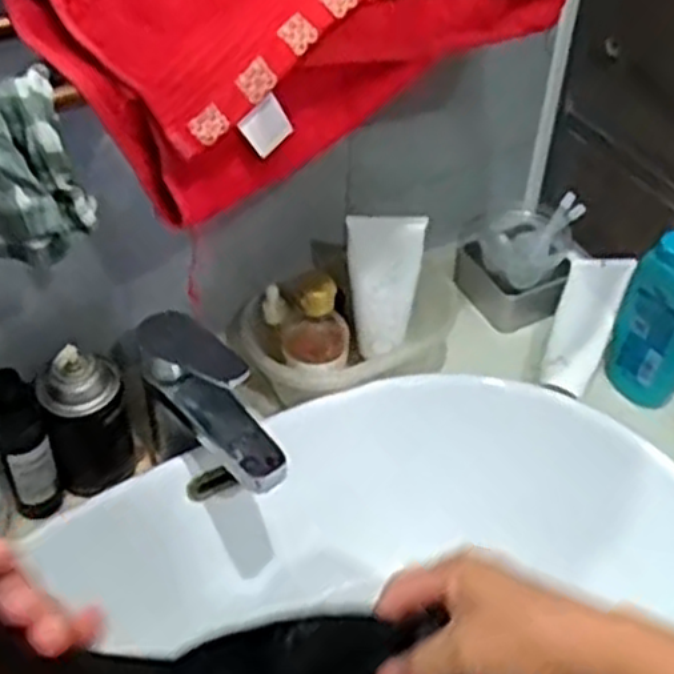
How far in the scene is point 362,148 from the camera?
82.7 centimetres

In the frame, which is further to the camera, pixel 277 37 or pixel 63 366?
pixel 63 366

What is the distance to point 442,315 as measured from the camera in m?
0.857

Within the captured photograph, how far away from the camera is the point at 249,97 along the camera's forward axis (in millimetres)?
519

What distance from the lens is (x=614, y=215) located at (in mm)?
863

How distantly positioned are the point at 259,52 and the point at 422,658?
0.328 metres

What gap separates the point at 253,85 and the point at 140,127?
0.220 ft

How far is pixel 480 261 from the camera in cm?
89.5

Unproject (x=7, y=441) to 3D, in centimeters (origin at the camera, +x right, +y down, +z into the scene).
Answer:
(-23.7, 7.5, 68.4)

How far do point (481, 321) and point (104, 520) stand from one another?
39.5cm

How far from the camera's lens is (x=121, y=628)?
0.716 meters

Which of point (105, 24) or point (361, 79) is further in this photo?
point (361, 79)

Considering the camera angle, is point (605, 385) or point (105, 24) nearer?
point (105, 24)

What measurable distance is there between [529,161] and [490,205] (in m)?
0.055

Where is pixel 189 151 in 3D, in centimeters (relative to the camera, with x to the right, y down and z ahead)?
(-7.9, -10.0, 50.7)

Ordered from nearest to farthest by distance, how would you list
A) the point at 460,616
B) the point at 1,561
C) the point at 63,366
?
1. the point at 1,561
2. the point at 460,616
3. the point at 63,366

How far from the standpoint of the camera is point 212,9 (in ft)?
1.701

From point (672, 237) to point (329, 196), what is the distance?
0.934 feet

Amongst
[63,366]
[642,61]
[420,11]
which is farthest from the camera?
[642,61]

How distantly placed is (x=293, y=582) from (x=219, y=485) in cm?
9.5

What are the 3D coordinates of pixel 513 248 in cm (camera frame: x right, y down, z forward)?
(16.3, -8.3, 89.5)

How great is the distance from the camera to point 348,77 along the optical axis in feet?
1.837

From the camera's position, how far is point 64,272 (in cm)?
70.6
